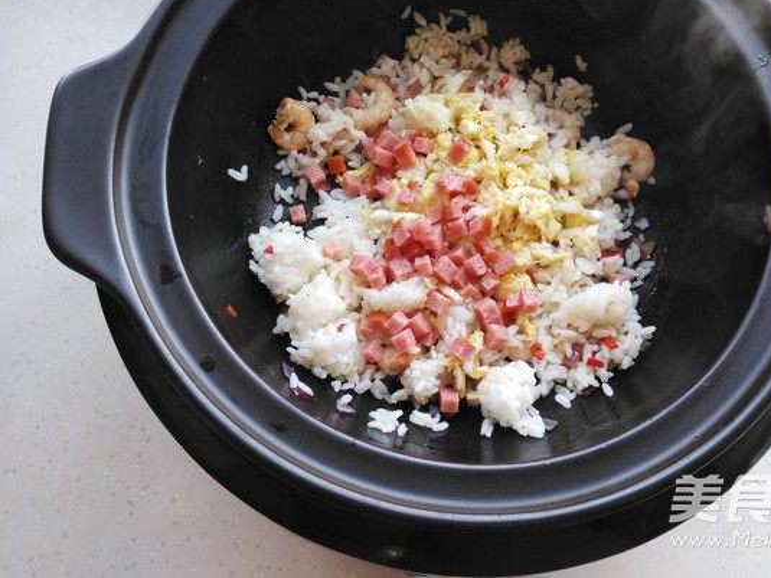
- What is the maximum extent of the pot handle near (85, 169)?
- Around 7.5 cm
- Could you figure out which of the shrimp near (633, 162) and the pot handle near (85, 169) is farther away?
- The shrimp
